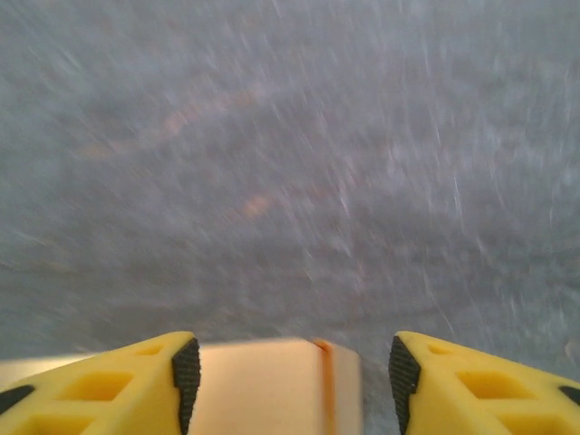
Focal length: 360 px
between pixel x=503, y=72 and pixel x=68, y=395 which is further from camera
pixel x=503, y=72
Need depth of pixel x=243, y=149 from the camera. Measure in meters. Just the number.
0.269
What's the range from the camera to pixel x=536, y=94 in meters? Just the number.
0.231
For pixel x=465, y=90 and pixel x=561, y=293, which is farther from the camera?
pixel x=465, y=90
